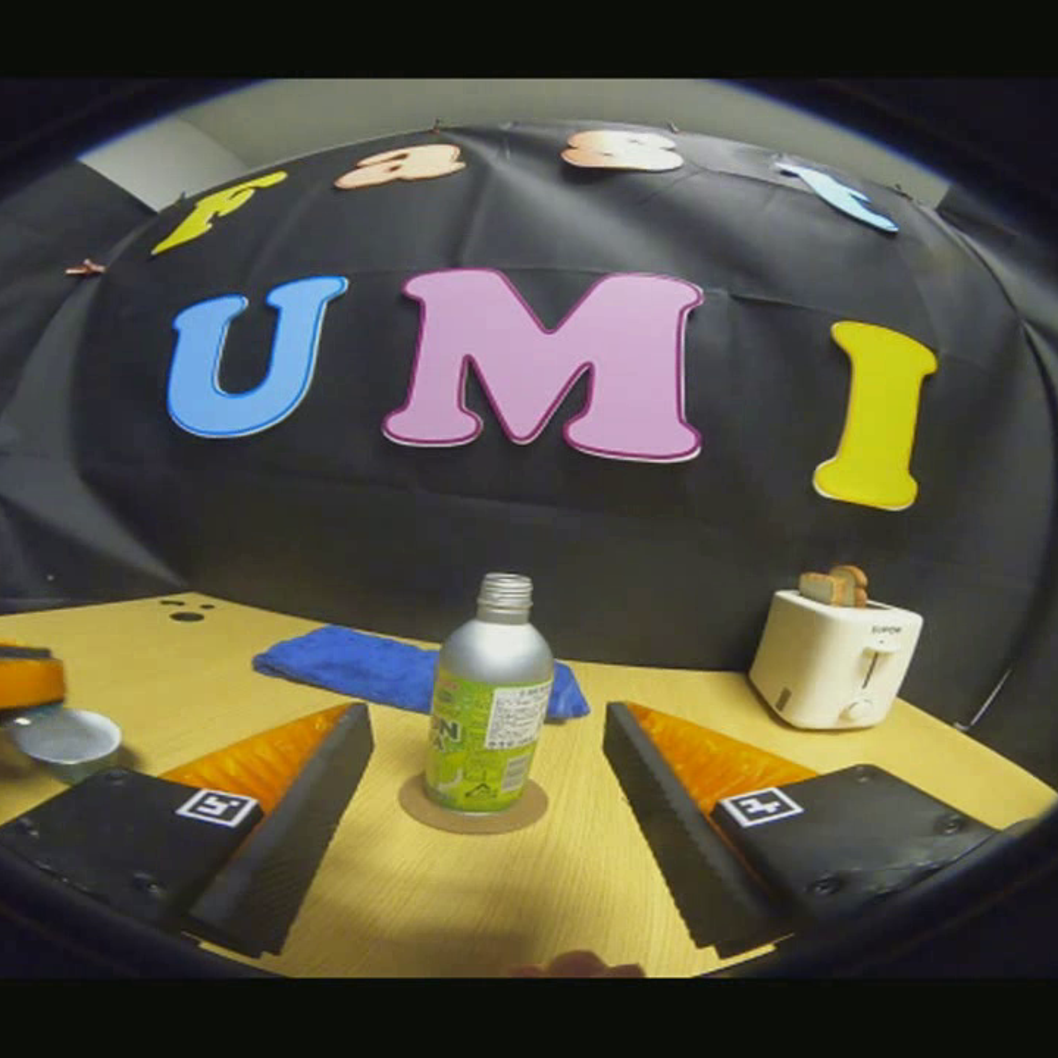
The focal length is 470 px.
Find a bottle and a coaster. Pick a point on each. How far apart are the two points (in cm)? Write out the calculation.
Bottle: at (495, 656), depth ≈ 23.5 cm
Coaster: at (450, 820), depth ≈ 24.2 cm
Difference in the image plane ≈ 13.3 cm
Depth difference = 24.2 - 23.5 = 0.7 cm
Distance = √(difference in the image plane² + depth difference²) = √(13.3² + 0.7²) = 13.3 cm
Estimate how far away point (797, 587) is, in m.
0.486
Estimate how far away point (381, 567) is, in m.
0.598
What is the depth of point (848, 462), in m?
0.434
